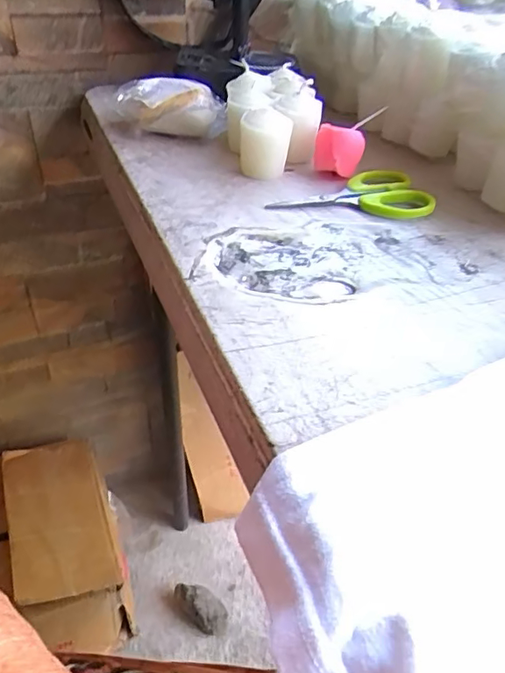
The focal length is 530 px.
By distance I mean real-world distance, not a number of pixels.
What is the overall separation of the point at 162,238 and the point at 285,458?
185 mm

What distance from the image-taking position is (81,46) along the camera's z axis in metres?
0.579

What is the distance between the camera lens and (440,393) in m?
0.234

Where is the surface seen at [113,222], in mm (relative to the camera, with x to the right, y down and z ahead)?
(-183, -151, 693)

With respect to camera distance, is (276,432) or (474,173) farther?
(474,173)

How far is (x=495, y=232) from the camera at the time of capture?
363 millimetres

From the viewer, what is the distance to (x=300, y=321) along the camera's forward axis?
275 millimetres

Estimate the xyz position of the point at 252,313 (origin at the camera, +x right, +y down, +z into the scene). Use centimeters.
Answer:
(0.0, -1.2, 28.0)

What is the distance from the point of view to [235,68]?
19.62 inches

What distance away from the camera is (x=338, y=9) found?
0.488m

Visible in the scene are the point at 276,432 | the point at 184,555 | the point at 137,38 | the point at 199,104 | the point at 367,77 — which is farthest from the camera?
the point at 184,555

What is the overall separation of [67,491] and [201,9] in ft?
2.199

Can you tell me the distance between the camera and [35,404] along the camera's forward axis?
82.7 centimetres

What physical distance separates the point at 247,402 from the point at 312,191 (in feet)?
0.668

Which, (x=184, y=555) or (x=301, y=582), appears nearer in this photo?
(x=301, y=582)

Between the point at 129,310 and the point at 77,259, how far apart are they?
0.384 ft

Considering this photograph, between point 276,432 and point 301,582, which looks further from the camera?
point 276,432

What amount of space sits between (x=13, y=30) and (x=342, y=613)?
60.5 centimetres

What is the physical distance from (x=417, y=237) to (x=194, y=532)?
31.31 inches

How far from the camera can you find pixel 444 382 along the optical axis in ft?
0.789

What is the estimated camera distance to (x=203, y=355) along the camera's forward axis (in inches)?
10.88

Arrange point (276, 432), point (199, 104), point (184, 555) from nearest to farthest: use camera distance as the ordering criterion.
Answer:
point (276, 432), point (199, 104), point (184, 555)

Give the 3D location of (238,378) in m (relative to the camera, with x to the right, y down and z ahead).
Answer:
(-0.007, 0.019, 0.245)
